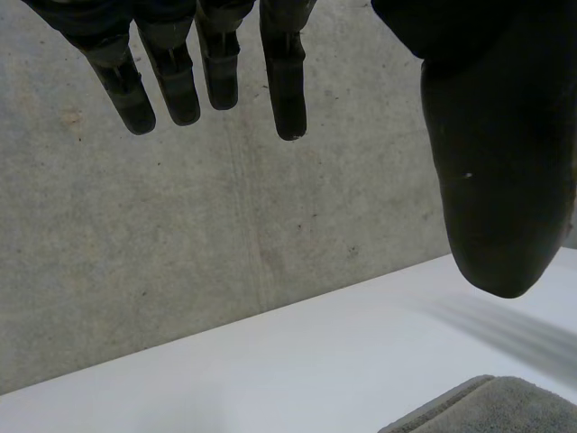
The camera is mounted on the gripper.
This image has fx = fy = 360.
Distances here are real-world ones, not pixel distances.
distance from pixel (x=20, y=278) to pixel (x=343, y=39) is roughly 71.3 cm
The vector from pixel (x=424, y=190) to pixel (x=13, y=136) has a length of 78.0 cm.
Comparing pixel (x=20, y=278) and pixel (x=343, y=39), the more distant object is pixel (x=343, y=39).
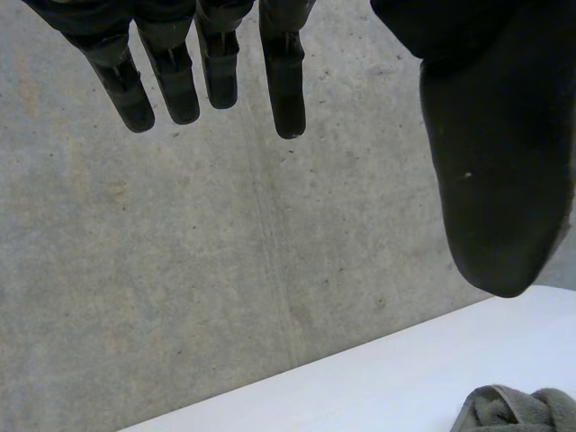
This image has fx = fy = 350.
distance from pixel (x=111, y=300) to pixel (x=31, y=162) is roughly 26.1 cm
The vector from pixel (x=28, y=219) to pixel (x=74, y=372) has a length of 26.7 cm.
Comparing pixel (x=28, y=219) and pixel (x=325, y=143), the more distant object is pixel (x=325, y=143).
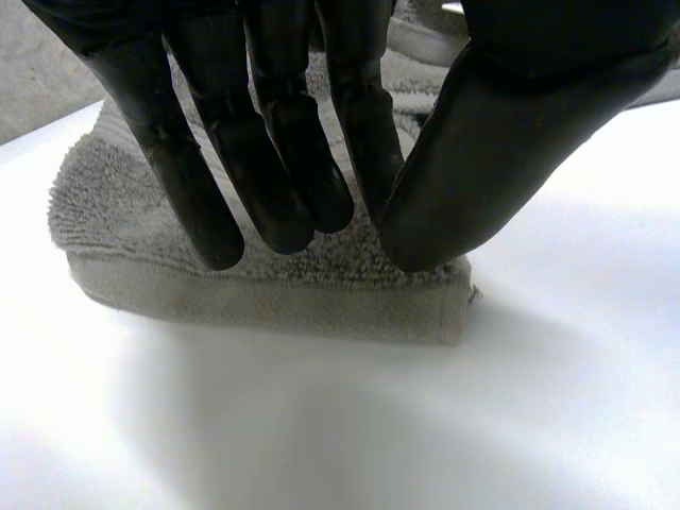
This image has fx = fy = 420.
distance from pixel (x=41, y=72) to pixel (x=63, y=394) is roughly 53.3 cm
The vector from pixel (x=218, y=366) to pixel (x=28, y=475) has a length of 9.6 cm.
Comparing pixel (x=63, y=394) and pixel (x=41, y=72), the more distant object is pixel (x=41, y=72).
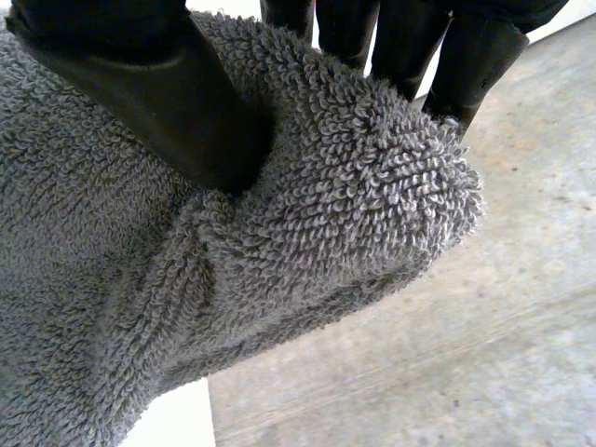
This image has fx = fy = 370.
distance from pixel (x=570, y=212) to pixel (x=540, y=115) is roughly 24.8 cm
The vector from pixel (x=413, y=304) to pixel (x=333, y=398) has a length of 22.1 cm.
